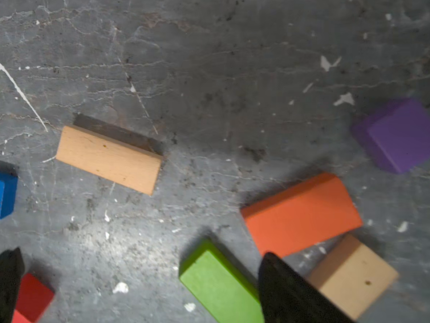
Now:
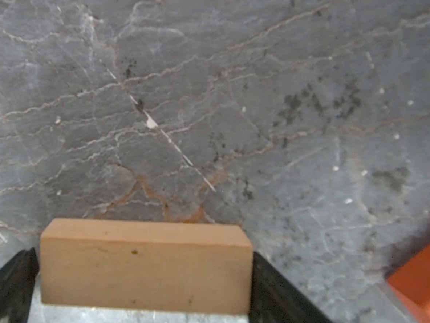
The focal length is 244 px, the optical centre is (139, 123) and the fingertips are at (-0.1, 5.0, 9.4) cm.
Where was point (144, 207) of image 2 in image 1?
[119, 132]
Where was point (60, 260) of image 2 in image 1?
[69, 139]
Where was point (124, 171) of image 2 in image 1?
[113, 111]
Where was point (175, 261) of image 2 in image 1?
[124, 156]
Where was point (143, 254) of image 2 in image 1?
[108, 148]
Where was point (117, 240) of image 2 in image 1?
[98, 138]
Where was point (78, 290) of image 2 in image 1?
[73, 156]
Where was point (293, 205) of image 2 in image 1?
[197, 153]
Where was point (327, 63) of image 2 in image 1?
[231, 81]
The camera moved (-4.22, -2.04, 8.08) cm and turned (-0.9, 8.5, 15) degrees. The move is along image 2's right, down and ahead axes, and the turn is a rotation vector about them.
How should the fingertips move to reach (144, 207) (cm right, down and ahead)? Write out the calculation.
Match in image 1: (119, 132)
Lens distortion: small, but non-square pixels can throw off triangulation
Estimated depth ≈ 9.8 cm
Right of the camera ≈ 0.2 cm
Down from the camera ≈ 3.2 cm
From the fingertips = (right, down, depth) - fingertips = (0.2, 3.2, 9.8) - (-0.1, 5.0, 9.4) = (0.3, -1.8, 0.4) cm
Would closing now pinch that exact spot? maybe
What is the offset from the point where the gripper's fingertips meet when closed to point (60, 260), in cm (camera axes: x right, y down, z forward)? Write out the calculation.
Match in image 1: (69, 139)
Lens distortion: small
Without the rotation = (69, 139) rotated by (0.9, -8.5, -15) degrees = (35, 159)
Parallax in y = 159 - 260 = -101 px
Pixels from centre = 159 - 123 = 36 px
Depth = (focal length * move down - pixels from centre * move ahead) / parallax = (244 * (-2.04) - 36 * 8.08) / (-101) = (-497.76 - 290.88) / (-101) = -788.64 / (-101) = 7.8 cm
Right of the camera ≈ -2.5 cm
Down from the camera ≈ 4.1 cm
From the fingertips = (right, down, depth) - fingertips = (-2.5, 4.1, 7.8) - (-0.1, 5.0, 9.4) = (-2.4, -0.9, -1.6) cm
Would closing now pinch that exact spot? maybe
